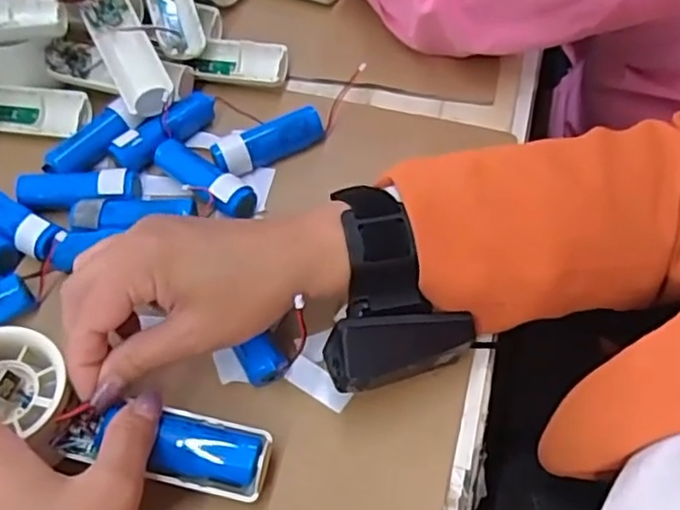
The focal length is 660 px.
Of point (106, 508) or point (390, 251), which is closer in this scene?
point (106, 508)

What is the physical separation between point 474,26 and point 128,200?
0.239 m

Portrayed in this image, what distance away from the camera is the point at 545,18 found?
0.394 m

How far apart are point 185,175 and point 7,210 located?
10.6 cm

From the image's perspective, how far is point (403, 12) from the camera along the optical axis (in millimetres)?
438

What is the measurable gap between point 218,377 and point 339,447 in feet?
0.236

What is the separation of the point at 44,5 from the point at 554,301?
35.9cm

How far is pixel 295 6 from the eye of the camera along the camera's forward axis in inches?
20.34

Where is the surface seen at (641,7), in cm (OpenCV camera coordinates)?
(16.6, -13.6, 37.0)

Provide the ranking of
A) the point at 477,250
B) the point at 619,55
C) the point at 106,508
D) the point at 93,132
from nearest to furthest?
the point at 106,508 < the point at 477,250 < the point at 93,132 < the point at 619,55

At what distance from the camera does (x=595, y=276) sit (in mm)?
330

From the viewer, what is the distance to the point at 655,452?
0.246 metres

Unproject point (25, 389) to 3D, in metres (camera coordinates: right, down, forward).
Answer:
(-0.145, 0.062, 0.297)

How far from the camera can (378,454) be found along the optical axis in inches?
12.55

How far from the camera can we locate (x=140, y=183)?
0.413 meters

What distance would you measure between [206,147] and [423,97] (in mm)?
153

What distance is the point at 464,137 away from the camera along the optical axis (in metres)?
0.443

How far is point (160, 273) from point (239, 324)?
0.042 metres

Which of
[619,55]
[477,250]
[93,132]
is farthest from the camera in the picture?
[619,55]

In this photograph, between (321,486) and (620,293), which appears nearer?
(321,486)

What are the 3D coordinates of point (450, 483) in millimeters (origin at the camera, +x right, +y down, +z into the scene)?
(52, 108, 312)

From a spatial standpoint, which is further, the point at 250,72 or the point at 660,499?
the point at 250,72

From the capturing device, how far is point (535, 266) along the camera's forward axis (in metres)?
0.313
